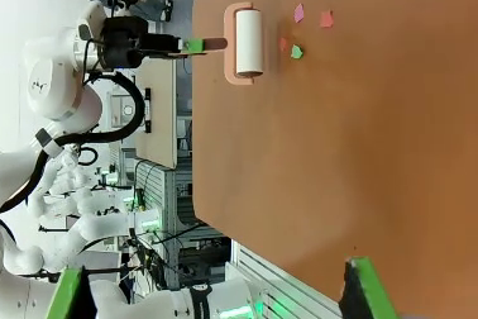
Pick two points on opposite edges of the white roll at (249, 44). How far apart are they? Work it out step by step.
Physical size ≈ 11.0 cm
Edge pixels: (249, 10), (249, 76)
Apparent size = 76 - 10 = 66 px
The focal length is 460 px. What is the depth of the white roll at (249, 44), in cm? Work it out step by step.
Distance from the camera = focal length × physical size / apparent size = 460 × 11.0 / 66 = 76.7 cm
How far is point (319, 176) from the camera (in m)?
0.637
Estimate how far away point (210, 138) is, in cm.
109.4
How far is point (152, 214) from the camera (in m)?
2.345
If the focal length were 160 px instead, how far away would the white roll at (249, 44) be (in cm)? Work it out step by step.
Distance from the camera = focal length × physical size / apparent size = 160 × 11.0 / 66 = 26.7 cm
